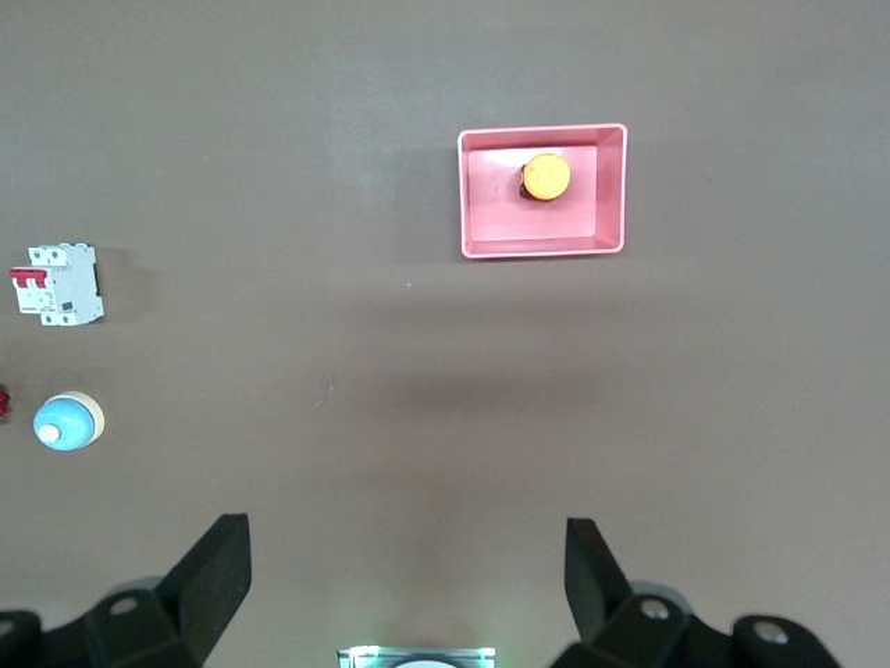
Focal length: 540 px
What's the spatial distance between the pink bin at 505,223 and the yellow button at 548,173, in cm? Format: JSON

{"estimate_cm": 9.5}

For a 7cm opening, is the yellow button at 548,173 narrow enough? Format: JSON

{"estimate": true}

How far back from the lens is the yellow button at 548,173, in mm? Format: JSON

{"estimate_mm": 450}

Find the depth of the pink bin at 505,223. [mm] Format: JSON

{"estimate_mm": 539}

